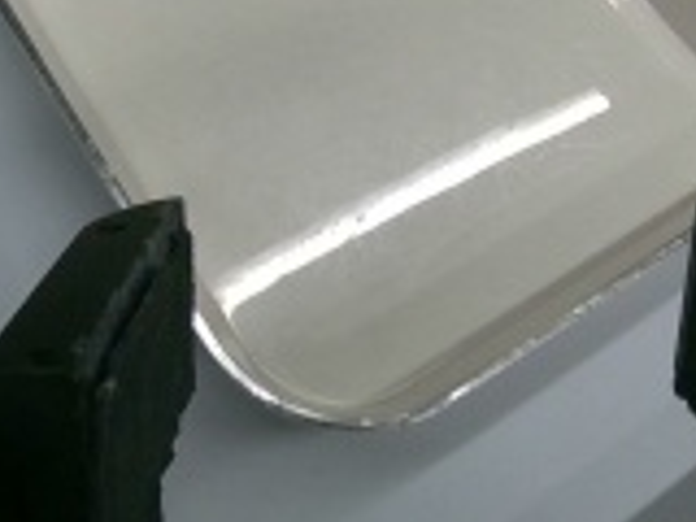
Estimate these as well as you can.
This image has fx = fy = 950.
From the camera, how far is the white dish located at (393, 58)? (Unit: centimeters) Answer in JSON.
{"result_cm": 22.5}
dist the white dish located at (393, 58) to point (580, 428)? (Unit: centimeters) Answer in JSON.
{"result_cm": 9.5}
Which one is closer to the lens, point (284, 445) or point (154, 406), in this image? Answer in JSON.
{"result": "point (154, 406)"}
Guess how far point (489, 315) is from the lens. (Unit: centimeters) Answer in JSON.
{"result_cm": 20.4}
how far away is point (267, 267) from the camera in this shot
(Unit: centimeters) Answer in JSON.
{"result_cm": 20.0}
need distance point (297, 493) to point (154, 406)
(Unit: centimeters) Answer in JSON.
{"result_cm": 10.5}
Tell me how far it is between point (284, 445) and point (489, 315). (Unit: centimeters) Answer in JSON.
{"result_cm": 5.2}
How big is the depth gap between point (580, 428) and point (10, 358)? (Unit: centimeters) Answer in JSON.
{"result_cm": 12.6}
